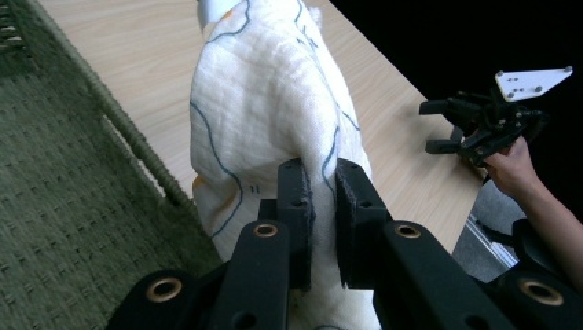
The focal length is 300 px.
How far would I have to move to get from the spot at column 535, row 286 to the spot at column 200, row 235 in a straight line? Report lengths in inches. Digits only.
6.4
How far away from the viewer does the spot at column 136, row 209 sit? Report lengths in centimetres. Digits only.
26.2
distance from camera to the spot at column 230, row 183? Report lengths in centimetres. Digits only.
12.8
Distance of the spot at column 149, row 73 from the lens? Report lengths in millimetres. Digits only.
338
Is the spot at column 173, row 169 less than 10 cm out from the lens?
No.
